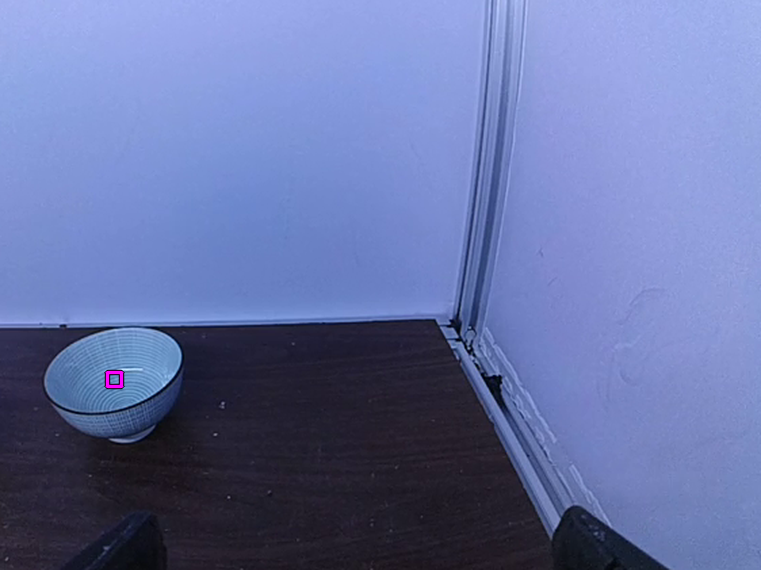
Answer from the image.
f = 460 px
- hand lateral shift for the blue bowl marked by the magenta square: 19.7 centimetres left
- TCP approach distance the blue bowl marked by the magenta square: 22.3 centimetres
